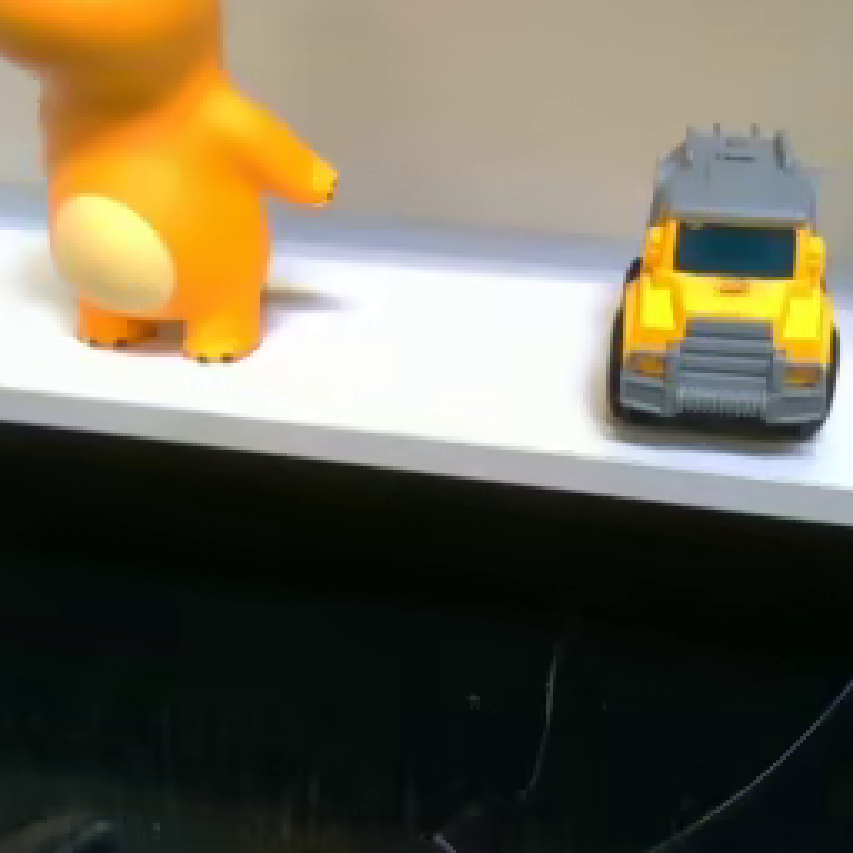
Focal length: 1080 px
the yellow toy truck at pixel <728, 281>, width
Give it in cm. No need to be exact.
5 cm.
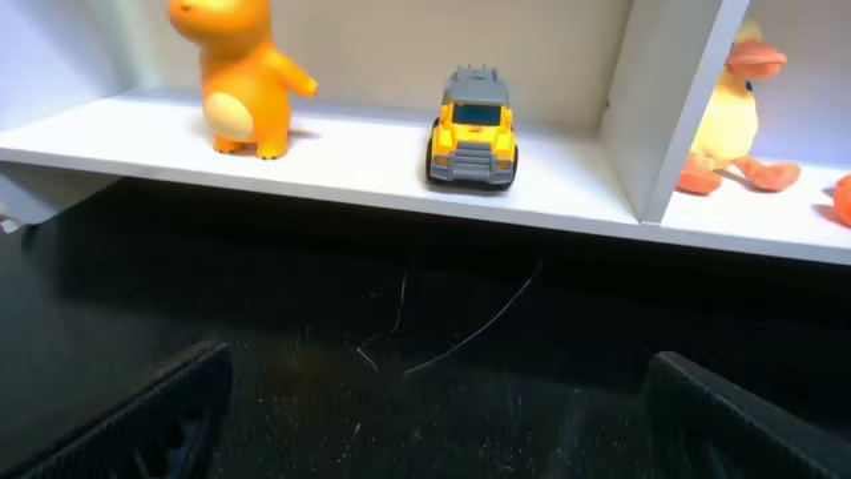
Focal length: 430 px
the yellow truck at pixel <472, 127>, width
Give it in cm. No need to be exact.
5 cm.
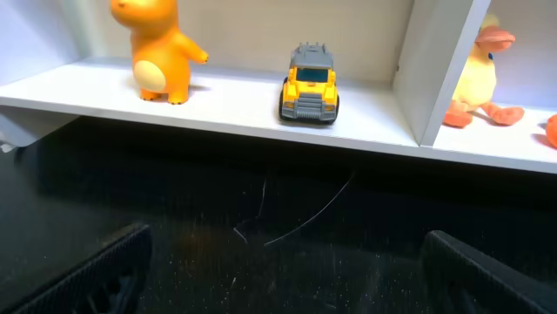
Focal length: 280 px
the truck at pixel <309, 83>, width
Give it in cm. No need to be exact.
5 cm.
